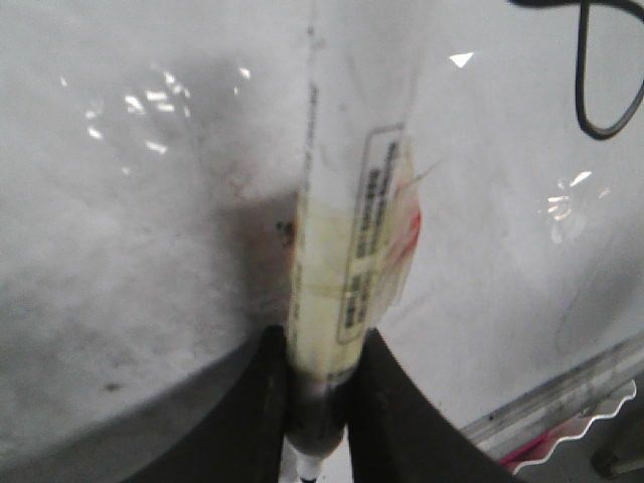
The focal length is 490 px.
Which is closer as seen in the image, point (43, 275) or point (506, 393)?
point (43, 275)

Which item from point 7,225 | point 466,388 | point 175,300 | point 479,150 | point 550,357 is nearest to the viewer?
point 7,225

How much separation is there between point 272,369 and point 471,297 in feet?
0.296

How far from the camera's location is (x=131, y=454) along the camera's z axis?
0.114 meters

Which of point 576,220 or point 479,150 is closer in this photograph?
point 479,150

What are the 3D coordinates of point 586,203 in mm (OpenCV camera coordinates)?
(94, -6, 178)

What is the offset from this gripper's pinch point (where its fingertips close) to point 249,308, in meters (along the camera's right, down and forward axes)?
(-0.017, -0.012, 0.002)

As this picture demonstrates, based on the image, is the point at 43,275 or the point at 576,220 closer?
the point at 43,275

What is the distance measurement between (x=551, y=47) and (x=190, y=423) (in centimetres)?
14.2

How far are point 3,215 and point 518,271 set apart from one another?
0.148 m

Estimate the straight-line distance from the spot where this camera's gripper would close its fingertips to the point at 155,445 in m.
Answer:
0.043

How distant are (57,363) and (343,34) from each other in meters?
0.087

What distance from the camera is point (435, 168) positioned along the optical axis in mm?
136

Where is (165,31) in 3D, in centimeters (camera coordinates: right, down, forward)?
(-2.9, -3.5, 9.2)

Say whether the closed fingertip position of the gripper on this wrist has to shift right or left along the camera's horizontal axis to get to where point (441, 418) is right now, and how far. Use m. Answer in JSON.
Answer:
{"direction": "right", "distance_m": 0.019}

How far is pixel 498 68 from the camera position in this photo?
5.40 inches

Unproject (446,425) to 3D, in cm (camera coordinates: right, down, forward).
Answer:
(1.9, 3.1, 7.6)

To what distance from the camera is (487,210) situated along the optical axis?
0.152 m

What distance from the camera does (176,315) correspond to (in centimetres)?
11.0

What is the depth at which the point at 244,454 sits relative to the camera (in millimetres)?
66

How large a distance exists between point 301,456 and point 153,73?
8.4 centimetres

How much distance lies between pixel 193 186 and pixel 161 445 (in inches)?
2.45

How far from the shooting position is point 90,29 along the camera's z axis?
0.280ft

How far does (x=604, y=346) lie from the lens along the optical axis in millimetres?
215

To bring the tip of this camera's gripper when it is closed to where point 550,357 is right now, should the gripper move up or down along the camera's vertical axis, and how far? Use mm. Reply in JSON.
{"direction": "down", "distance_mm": 20}

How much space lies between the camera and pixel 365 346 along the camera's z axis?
0.330 ft

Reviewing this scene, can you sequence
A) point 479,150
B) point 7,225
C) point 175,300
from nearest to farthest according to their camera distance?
1. point 7,225
2. point 175,300
3. point 479,150
